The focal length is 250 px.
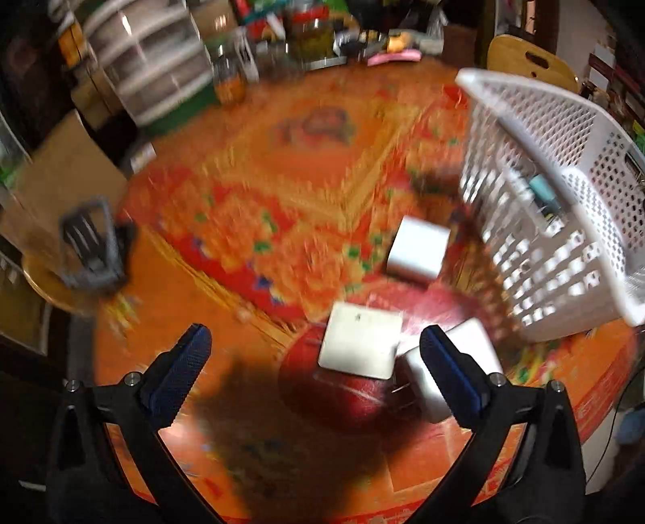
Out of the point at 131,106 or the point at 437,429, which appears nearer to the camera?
the point at 437,429

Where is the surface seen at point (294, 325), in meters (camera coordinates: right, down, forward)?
(-0.018, 0.060, 0.202)

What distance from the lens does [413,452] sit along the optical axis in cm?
13.2

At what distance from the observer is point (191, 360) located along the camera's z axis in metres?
0.09

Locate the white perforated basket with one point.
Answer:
(564, 194)

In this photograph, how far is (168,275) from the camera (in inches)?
10.00

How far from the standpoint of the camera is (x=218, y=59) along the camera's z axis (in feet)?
1.30

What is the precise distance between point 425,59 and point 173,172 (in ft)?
2.10

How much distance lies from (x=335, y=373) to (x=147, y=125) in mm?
634

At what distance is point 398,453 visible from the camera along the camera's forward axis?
0.441 feet

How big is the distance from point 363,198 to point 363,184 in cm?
2.0

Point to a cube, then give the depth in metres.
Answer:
(417, 252), 0.178 metres

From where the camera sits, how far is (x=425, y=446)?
5.21 inches

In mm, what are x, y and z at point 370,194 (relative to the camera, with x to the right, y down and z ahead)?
(57, -62, 253)

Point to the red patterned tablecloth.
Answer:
(250, 226)

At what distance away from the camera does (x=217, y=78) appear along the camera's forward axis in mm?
394

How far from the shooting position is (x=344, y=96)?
372 mm

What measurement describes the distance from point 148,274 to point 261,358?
7.43 inches

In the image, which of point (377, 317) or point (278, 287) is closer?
point (377, 317)
